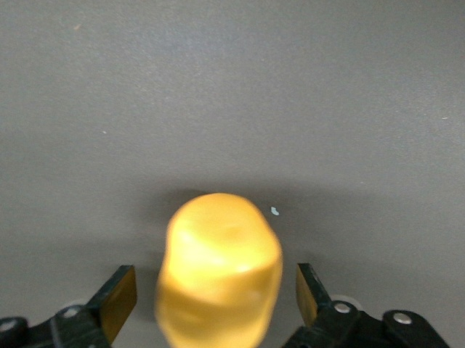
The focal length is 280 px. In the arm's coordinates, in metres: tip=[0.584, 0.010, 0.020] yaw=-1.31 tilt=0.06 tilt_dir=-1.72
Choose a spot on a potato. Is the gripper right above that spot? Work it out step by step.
Potato: pixel (219, 271)
Spot straight below the gripper: (217, 283)
Error right in the picture ~ 0.002 m
Error up in the picture ~ 0.021 m
Picture right, in the arm's axes = (cos(yaw), sin(yaw)) = (cos(-1.31), sin(-1.31)) = (0.258, -0.966)
Picture up, in the arm's axes = (-sin(yaw), cos(yaw)) = (0.966, 0.258)
Move = error right * picture right + error up * picture up = 0.002 * (0.258, -0.966) + 0.021 * (0.966, 0.258) = (0.021, 0.003) m
Target = tip + move = (0.584, 0.010) + (0.021, 0.003) = (0.605, 0.013) m
Distance to move = sqrt(0.021**2 + 0.003**2) = 0.021 m
Lined up (within 0.02 m)? 0.021 >= 0.02, so no
